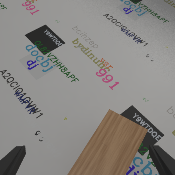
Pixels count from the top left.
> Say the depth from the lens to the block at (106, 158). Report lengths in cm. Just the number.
20.9
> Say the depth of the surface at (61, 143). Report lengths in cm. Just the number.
27.0
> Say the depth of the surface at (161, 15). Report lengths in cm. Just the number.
41.0
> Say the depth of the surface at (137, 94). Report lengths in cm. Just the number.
31.2
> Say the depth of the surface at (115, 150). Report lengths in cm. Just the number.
21.4
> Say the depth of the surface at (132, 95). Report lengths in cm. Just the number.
31.2
